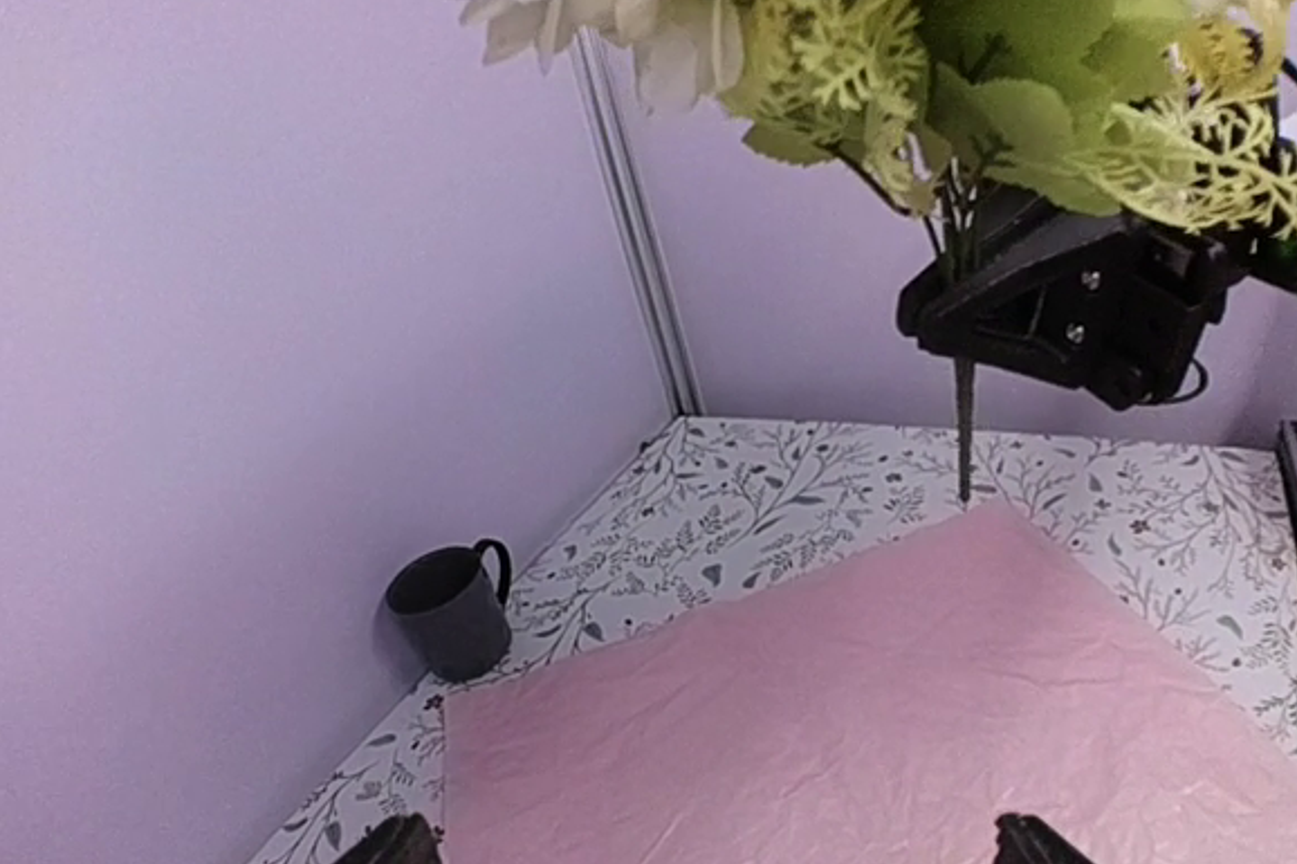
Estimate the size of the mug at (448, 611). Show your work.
Actual size ≈ 11.7 cm
Endpoints: (448, 548), (448, 681)
Size in the image = 681 − 548 = 133 px
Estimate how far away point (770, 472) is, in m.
0.812
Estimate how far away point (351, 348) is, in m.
0.588
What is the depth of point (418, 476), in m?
0.658
